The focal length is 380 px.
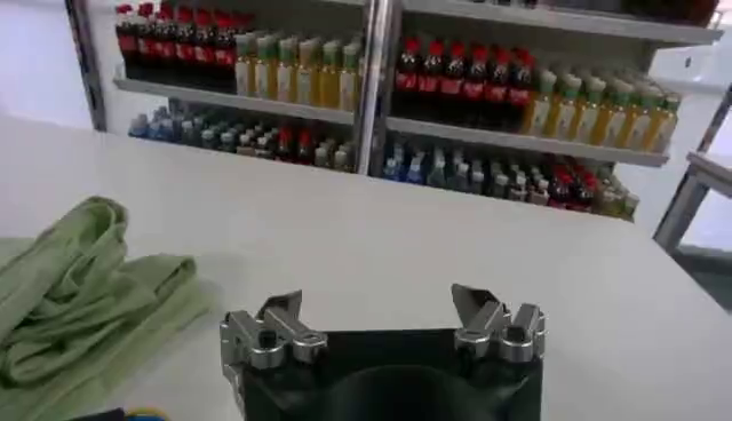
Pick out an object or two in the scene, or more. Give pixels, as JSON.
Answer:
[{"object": "cloth", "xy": [79, 286]}]

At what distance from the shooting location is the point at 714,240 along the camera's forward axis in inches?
76.96

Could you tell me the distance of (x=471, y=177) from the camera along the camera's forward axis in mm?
1310

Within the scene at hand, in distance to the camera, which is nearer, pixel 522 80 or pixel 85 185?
pixel 85 185

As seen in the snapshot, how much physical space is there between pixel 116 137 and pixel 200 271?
1.399ft

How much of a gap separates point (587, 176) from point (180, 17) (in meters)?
1.51

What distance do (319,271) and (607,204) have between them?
4.004ft

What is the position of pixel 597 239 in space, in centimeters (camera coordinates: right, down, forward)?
(30.6, 2.9, 50.7)

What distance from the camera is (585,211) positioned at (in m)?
1.27

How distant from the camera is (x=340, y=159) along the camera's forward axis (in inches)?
52.78

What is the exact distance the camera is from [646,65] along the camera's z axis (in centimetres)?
138.1

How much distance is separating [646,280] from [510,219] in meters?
0.17

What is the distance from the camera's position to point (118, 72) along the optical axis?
1.35 m

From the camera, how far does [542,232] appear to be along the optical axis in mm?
508

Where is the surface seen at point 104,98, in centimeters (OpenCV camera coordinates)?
(-145.9, -65.3, 205.5)

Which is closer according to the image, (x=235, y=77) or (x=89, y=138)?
(x=89, y=138)

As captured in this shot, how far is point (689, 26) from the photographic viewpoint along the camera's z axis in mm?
1041

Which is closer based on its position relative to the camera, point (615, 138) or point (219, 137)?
point (615, 138)
